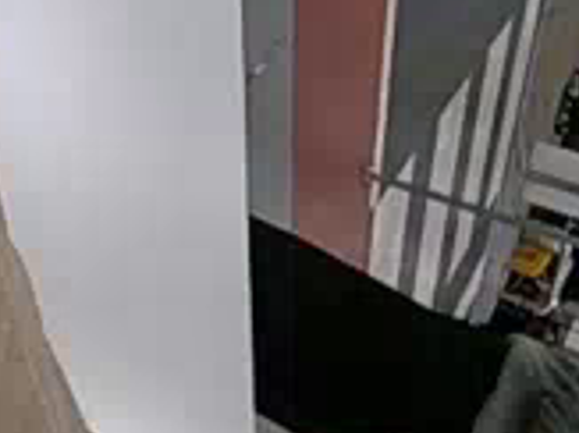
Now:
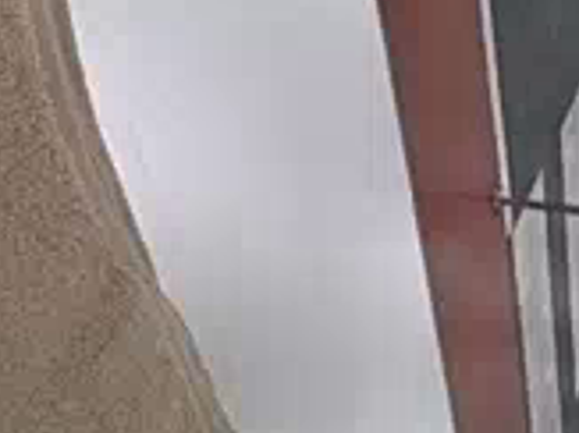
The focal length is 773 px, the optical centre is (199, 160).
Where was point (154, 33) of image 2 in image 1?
[37, 26]
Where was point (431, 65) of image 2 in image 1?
[331, 37]
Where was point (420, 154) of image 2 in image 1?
[305, 118]
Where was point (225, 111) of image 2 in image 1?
[89, 93]
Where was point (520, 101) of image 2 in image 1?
[408, 84]
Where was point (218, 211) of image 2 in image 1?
[69, 171]
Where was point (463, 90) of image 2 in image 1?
[357, 65]
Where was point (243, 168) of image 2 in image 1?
[97, 139]
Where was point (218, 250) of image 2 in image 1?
[64, 202]
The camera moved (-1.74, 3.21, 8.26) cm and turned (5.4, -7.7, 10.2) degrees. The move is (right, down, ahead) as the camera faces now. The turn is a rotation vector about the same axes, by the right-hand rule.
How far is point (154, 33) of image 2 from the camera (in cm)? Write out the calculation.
Same point in image 1: (37, 26)
Lens distortion: small
Corrected for the turn = (37, 26) rotated by (-5.4, 7.7, -10.2) degrees = (130, 122)
Shift in y = 122 - 33 = 89 px
Pixels from centre = 122 - 160 = -38 px
Depth = (focal length * move down - pixels from centre * move ahead) / shift = (773 * 3.21 - (-38) * 8.26) / 89 = (2481.33 - (-313.88)) / 89 = 2795.21 / 89 = 31.4 cm
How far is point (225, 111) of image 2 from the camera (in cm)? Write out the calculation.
Same point in image 1: (89, 93)
Lens distortion: small
Corrected for the turn = (89, 93) rotated by (-5.4, 7.7, -10.2) degrees = (190, 177)
Shift in y = 177 - 111 = 66 px
Pixels from centre = 177 - 160 = 17 px
Depth = (focal length * move down - pixels from centre * move ahead) / shift = (773 * 3.21 - 17 * 8.26) / 66 = (2481.33 - 140.42) / 66 = 2340.91 / 66 = 35.5 cm
